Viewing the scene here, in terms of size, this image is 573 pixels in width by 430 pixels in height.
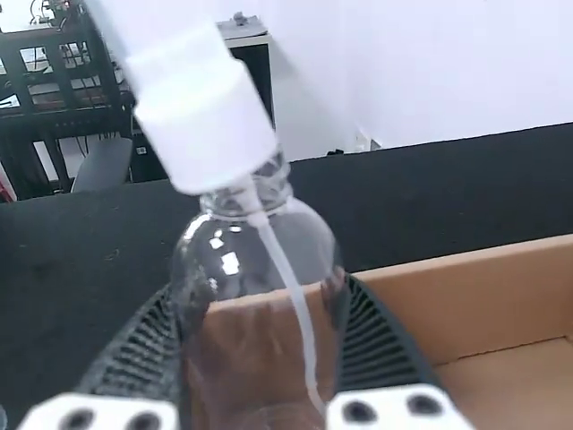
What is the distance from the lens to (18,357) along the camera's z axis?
0.183m

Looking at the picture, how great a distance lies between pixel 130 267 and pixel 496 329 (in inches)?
7.15

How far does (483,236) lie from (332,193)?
0.313ft

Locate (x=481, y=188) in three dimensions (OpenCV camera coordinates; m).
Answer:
(0.127, -0.015, 0.260)

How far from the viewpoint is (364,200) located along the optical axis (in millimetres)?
263

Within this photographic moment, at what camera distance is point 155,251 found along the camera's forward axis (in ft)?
0.770

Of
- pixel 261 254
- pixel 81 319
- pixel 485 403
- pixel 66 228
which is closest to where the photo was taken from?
pixel 261 254

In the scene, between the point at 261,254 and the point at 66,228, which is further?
the point at 66,228

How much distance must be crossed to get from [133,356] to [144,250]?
15.3cm

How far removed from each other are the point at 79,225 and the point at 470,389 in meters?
0.239

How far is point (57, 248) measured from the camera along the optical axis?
0.247 m

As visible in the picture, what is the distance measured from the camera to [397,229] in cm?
23.5

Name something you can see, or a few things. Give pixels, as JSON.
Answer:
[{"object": "upright clear bottle", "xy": [255, 269]}]

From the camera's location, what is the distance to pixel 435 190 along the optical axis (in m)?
0.264

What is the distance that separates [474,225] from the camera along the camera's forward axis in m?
0.231

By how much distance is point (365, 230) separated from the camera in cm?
23.8

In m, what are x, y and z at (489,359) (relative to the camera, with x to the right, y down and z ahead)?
(0.083, 0.059, 0.163)

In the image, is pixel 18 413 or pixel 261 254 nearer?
pixel 261 254
